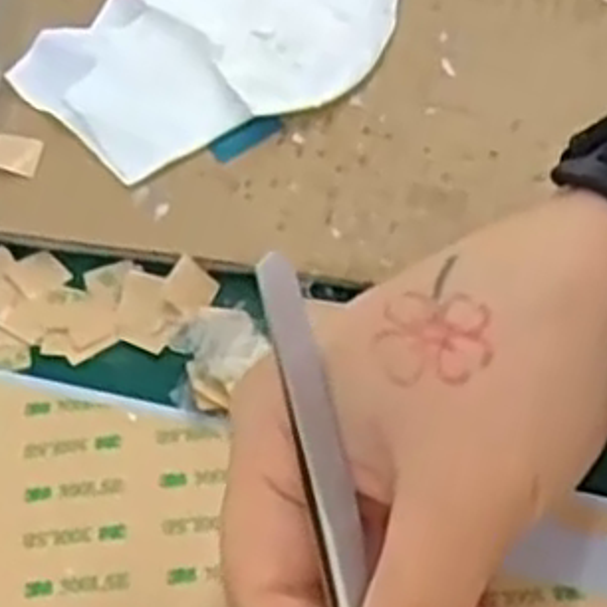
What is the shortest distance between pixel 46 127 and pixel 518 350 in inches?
7.64

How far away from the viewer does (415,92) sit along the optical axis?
0.40 metres

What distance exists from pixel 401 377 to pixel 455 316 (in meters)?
0.02

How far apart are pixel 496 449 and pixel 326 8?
0.649 feet

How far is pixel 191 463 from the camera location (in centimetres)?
33.1

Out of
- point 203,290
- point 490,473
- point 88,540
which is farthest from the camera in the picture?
point 203,290

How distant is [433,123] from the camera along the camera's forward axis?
38.7 centimetres

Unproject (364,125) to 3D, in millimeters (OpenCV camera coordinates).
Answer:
(18, -55, 388)

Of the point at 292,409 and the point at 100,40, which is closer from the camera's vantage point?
the point at 292,409

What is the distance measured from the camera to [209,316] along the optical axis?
0.35 m

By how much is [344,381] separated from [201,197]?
0.413 feet

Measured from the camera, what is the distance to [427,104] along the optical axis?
1.287 feet

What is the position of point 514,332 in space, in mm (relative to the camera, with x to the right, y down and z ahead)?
(41, 5, 255)

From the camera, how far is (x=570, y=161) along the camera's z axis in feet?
0.94

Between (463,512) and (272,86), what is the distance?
0.18 m

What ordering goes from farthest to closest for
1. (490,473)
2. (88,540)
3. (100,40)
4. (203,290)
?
1. (100,40)
2. (203,290)
3. (88,540)
4. (490,473)

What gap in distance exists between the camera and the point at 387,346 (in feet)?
0.86

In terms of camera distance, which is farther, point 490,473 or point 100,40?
point 100,40

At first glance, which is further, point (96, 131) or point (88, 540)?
point (96, 131)

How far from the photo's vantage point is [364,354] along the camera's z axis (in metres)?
0.26

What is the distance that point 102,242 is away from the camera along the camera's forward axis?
367 mm

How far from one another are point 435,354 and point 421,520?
0.108 ft

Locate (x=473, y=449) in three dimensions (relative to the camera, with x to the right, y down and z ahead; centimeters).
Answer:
(3.3, 2.8, 25.4)
